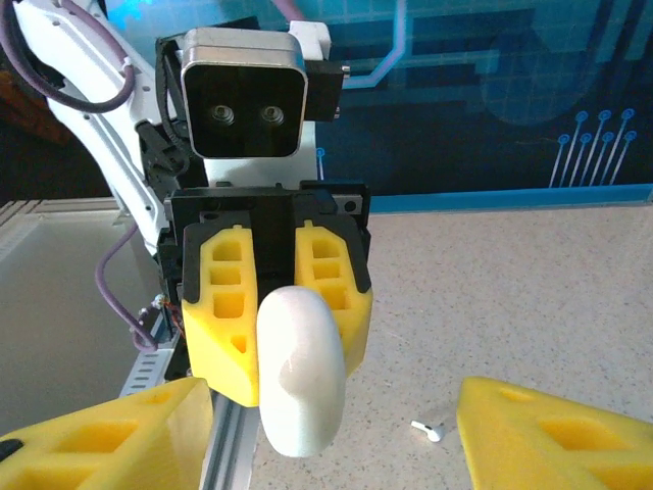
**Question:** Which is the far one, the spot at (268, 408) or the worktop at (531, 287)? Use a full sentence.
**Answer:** Of the spot at (268, 408) and the worktop at (531, 287), the one sitting further away is the worktop at (531, 287).

